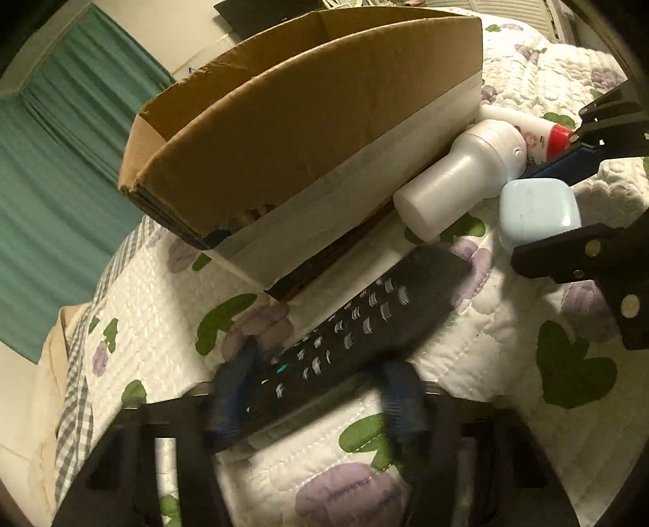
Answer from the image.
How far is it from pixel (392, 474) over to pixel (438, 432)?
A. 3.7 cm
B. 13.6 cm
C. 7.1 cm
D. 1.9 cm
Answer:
A
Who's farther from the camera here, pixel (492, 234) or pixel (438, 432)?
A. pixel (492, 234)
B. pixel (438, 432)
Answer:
A
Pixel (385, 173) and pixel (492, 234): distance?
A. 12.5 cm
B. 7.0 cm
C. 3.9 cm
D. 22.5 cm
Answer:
B
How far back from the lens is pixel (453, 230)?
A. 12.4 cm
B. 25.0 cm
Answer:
A
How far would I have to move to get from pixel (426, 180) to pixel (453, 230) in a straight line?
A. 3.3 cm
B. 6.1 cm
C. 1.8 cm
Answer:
A
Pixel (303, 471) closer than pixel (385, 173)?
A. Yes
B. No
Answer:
A
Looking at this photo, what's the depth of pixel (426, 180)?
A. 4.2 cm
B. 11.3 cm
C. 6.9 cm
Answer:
B
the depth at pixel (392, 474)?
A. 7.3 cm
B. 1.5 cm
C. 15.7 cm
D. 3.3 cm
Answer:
A
